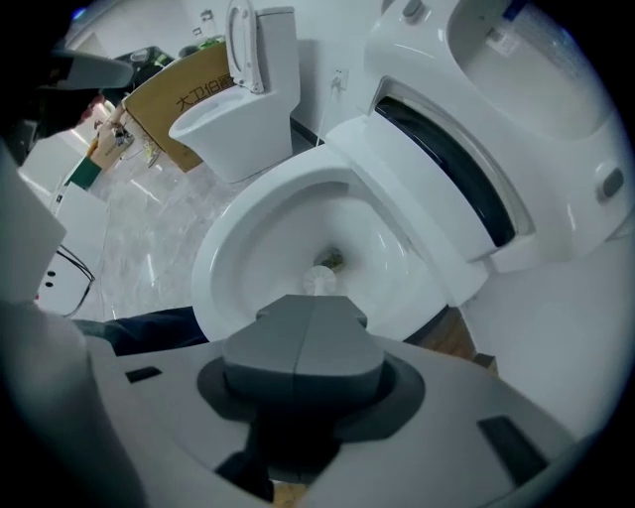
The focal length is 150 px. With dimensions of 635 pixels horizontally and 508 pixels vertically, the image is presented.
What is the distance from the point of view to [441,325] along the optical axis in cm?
47.3

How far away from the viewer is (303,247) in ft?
1.358

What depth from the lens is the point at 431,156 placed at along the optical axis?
0.515 feet

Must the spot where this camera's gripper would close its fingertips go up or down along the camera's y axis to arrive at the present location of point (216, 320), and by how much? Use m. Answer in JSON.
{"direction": "down", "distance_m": 0.048}

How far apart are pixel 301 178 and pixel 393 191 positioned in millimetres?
170

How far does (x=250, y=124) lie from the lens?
0.479 metres

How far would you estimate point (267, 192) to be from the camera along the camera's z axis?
253 mm

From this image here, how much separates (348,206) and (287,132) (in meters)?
0.594

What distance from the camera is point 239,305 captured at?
270mm

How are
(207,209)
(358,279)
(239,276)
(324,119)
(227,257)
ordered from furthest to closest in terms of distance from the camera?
(207,209) → (324,119) → (358,279) → (239,276) → (227,257)

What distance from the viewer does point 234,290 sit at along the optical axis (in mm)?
271

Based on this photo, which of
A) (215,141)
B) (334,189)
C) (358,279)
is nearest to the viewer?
(334,189)

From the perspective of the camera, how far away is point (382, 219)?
13.39 inches

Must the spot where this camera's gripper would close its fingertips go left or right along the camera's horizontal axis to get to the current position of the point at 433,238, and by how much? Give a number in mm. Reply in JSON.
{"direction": "right", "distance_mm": 196}

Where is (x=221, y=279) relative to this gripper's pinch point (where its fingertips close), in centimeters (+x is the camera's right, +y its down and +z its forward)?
(-15.3, -1.4, 12.9)

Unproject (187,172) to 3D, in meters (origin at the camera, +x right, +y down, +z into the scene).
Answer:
(-0.902, -0.603, 0.792)

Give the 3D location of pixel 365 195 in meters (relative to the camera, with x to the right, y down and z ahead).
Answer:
(0.124, -0.145, 0.333)

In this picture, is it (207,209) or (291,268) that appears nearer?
(291,268)

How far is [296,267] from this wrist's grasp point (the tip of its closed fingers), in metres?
0.310

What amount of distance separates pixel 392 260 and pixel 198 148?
0.837 metres

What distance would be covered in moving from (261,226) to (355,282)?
0.873 feet

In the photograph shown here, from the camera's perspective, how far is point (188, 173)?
79.0 centimetres

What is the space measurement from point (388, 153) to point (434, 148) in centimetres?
7.5

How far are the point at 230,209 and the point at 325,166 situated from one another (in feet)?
0.654

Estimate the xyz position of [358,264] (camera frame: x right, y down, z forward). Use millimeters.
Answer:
(124, 21, 403)

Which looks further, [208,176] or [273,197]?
[208,176]
